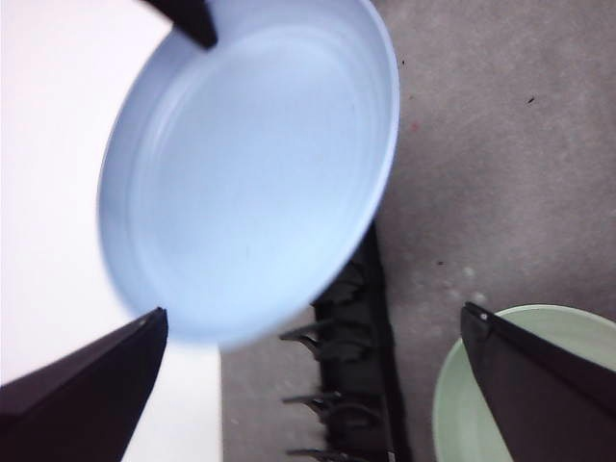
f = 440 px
- the green plate at pixel (x=453, y=414) sideways correction: 4.6 inches right
- range to the black plate rack at pixel (x=356, y=385) from gripper tips: 14.6 inches
- fingertip plane to the green plate at pixel (x=453, y=414): 7.1 inches
